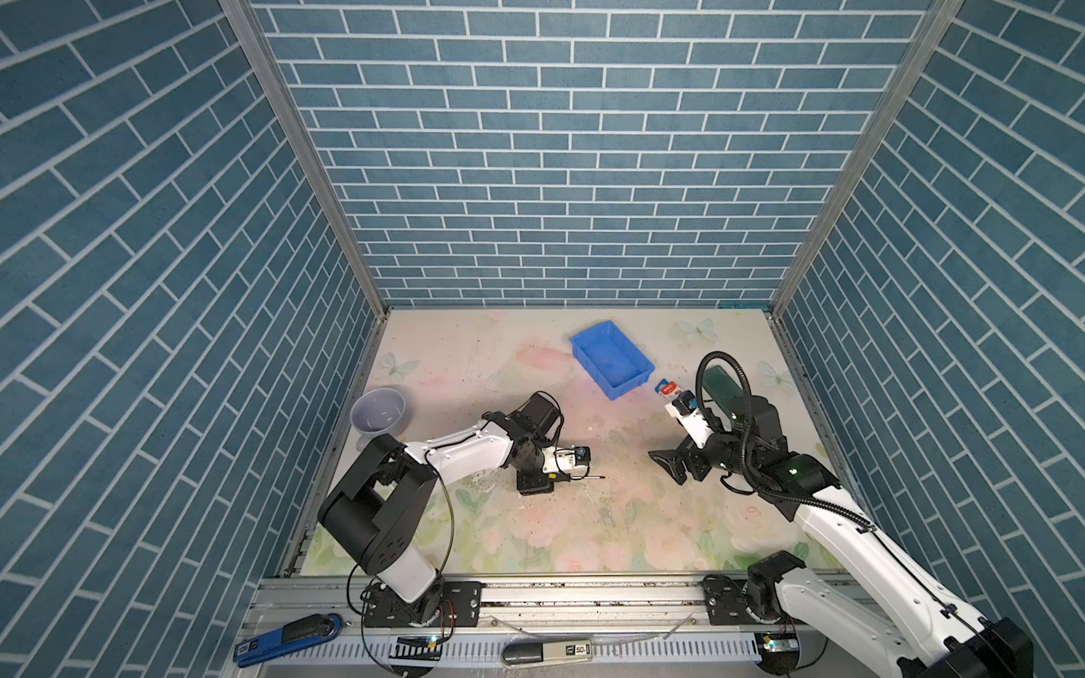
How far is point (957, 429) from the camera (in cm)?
70.3
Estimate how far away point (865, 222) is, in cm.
91.1
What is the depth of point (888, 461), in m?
0.85
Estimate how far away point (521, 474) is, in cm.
81.1
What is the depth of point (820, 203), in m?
1.01
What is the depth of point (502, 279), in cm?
119.1
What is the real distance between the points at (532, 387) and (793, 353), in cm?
75.8
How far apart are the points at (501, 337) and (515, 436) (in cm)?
55.9
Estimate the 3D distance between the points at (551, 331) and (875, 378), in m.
0.77
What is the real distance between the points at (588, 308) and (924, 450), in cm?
82.7
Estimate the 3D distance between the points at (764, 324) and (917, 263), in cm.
45.5
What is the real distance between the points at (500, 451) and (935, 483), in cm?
77.4
